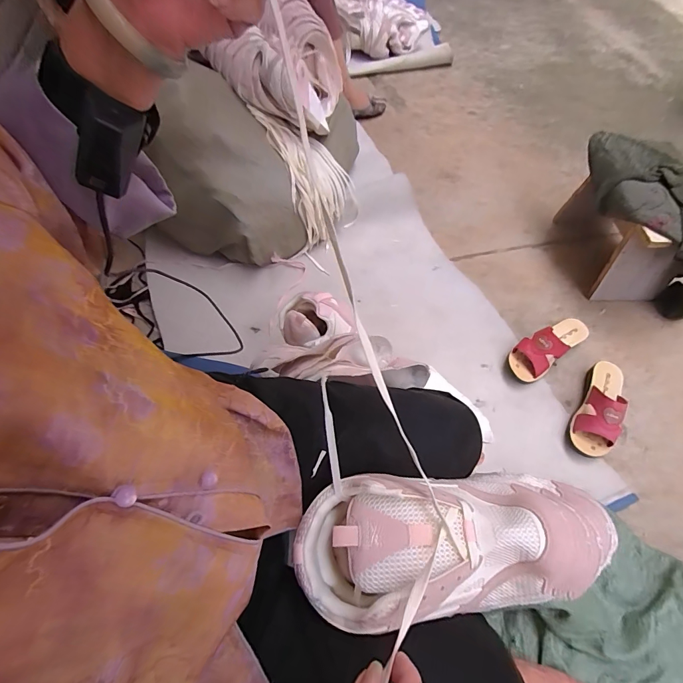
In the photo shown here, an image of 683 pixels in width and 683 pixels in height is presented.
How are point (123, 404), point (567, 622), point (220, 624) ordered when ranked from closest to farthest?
point (123, 404), point (220, 624), point (567, 622)

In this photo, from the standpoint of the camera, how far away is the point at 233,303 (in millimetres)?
974

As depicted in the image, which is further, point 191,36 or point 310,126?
point 310,126

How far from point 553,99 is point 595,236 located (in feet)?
2.316

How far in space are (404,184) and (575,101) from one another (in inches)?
33.02

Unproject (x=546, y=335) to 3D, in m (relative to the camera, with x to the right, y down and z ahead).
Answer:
(0.448, -0.012, 0.811)

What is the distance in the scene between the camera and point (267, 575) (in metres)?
0.370

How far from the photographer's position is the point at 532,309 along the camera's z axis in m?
0.932

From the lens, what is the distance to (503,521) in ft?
1.070

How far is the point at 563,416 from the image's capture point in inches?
31.09

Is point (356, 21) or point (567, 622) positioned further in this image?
point (356, 21)

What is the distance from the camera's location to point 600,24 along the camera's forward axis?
1670 mm

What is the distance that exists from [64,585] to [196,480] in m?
0.071

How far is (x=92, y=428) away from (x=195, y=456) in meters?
0.061

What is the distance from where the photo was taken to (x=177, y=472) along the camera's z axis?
0.705ft

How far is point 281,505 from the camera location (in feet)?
1.187

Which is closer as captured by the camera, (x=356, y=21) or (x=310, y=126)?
(x=310, y=126)

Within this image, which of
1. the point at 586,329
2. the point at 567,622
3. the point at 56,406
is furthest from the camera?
the point at 586,329

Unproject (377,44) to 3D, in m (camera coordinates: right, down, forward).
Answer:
(0.141, -1.177, 1.472)

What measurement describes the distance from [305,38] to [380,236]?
526 millimetres

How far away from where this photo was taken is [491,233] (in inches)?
42.39

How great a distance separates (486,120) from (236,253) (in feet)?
3.443

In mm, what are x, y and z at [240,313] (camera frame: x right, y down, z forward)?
(-261, -73, 963)
